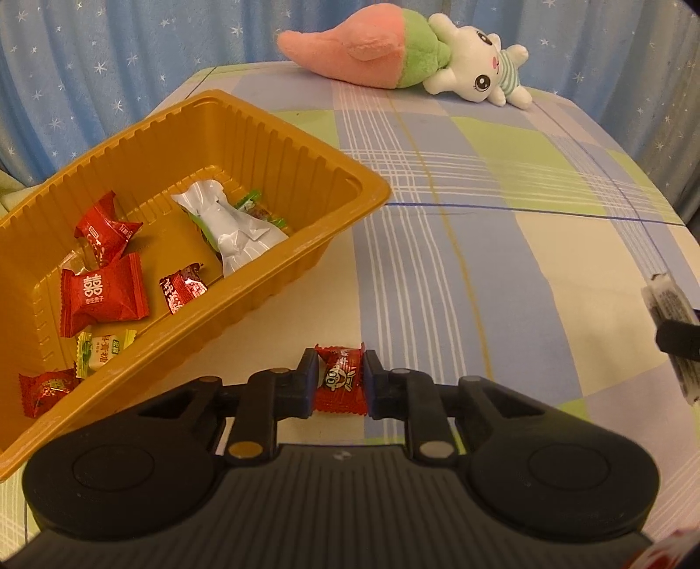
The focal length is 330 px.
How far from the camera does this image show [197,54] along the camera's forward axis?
0.514m

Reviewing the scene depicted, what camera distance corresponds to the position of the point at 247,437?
0.064 meters

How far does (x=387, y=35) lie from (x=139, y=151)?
307mm

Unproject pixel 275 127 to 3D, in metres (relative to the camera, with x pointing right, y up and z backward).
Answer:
(-0.046, 0.104, -0.207)

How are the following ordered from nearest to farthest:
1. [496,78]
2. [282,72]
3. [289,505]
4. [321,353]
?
[289,505]
[321,353]
[496,78]
[282,72]

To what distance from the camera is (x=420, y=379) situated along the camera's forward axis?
95mm

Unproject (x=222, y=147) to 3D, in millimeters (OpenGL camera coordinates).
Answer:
(-106, 115, -260)

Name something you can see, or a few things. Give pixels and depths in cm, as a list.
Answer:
- ribbed orange plastic tray (280, 258): 13.9 cm
- counter (503, 245): 23.7 cm
- small red foil-wrapped candy (340, 385): 15.4 cm
- white pouch (236, 237): 20.0 cm

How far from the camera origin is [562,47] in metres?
0.456

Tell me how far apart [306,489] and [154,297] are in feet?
0.624

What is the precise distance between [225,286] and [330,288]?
0.291ft

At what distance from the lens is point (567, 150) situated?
0.350 m

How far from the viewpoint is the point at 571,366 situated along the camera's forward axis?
0.175m

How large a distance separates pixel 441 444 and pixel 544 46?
0.794 m

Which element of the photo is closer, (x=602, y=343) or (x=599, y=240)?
(x=602, y=343)

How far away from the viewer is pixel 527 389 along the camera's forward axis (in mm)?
167

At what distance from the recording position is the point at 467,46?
1.120 ft

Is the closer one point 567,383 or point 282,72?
point 567,383
